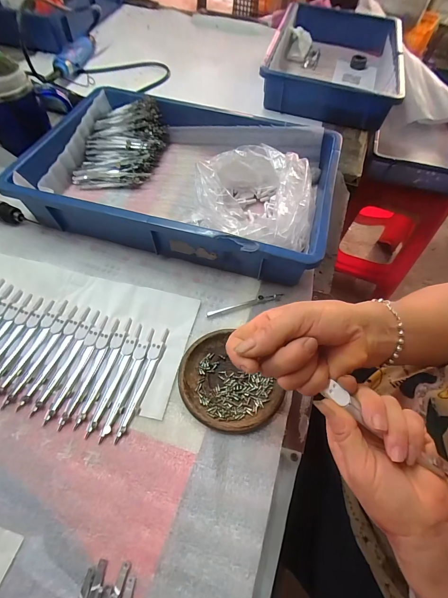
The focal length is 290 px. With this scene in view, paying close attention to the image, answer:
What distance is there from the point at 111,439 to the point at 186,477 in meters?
0.09

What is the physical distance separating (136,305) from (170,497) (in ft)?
0.71

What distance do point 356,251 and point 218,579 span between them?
136.8cm

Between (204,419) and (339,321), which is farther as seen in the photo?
(204,419)

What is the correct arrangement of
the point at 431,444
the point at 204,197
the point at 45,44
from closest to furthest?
the point at 431,444, the point at 204,197, the point at 45,44

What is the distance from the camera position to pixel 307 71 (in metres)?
0.79

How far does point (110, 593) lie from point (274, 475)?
16.2 cm

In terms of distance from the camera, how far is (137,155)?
0.50 m

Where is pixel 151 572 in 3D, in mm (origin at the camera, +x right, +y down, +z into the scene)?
(-60, 229, 242)

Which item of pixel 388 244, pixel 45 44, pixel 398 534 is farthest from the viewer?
pixel 388 244

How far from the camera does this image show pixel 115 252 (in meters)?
0.44

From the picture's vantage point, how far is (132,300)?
0.39 metres

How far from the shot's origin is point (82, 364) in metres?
0.34

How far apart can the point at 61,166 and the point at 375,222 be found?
1.21 meters

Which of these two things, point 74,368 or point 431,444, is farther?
point 74,368

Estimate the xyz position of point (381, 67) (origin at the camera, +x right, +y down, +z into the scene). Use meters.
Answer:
(0.406, -0.591, 0.751)

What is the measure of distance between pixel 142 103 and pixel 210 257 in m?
0.32

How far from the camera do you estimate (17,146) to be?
521 millimetres

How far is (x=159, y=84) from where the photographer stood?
2.456 feet

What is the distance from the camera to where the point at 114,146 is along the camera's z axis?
1.713 ft

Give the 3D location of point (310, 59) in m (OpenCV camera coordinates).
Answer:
(0.232, -0.635, 0.789)

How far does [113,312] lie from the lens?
37.8 centimetres

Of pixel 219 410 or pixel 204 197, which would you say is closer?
pixel 219 410
